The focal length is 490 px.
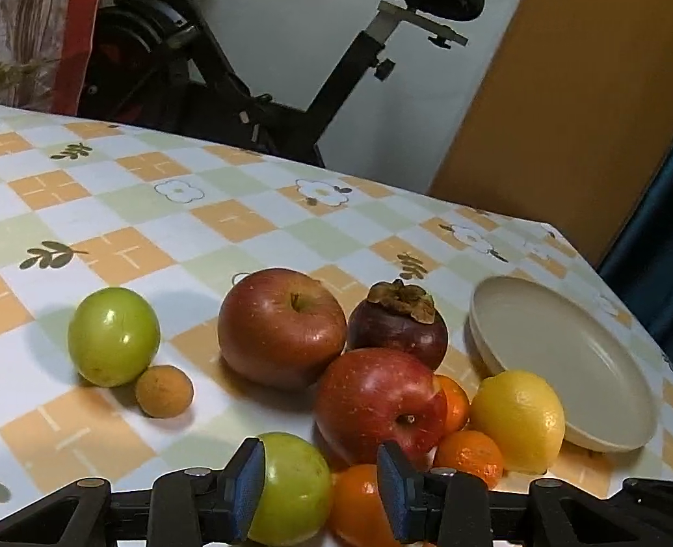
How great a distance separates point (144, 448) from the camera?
19.9 cm

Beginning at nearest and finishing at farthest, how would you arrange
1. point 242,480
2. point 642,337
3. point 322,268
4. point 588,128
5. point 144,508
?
point 144,508, point 242,480, point 322,268, point 642,337, point 588,128

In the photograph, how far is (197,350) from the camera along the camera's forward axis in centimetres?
26.1

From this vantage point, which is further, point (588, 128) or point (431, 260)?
point (588, 128)

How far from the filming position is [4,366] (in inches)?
7.92

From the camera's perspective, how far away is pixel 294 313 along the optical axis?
0.768 ft

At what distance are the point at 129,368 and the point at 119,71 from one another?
1.126 meters

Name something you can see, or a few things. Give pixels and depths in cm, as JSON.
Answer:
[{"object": "checked tablecloth", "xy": [80, 233], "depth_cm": 30.8}, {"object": "counter", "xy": [3, 259], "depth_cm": 25.9}, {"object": "exercise bike", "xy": [220, 60], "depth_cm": 104.5}, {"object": "green fruit", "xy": [290, 497], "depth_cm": 16.9}]

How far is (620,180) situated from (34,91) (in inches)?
44.94

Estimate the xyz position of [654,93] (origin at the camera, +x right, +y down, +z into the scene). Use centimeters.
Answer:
(48.3, -28.9, 59.5)

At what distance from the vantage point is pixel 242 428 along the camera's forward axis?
229 mm

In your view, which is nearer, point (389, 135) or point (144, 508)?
point (144, 508)

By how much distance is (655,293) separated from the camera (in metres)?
0.691

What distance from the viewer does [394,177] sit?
1.393m

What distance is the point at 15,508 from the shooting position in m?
0.149

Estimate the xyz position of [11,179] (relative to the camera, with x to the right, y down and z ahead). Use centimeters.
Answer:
(-26.2, -8.5, 33.1)

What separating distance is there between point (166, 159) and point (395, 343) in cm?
30.3

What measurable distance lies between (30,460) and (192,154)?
14.32 inches
